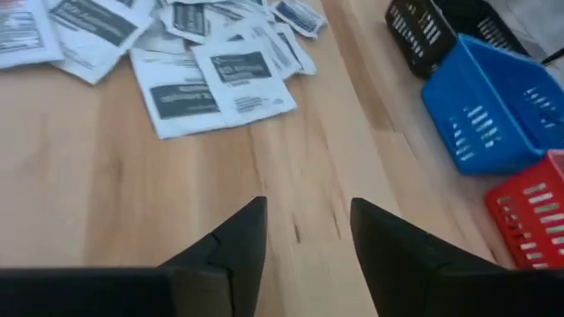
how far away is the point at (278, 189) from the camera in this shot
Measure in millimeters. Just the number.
158

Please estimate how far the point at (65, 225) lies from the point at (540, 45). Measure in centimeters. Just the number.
529.7

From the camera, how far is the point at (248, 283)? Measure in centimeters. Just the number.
7.6

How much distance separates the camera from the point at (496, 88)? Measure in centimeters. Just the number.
31.3

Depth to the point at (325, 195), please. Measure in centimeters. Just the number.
17.0

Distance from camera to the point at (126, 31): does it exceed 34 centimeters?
no

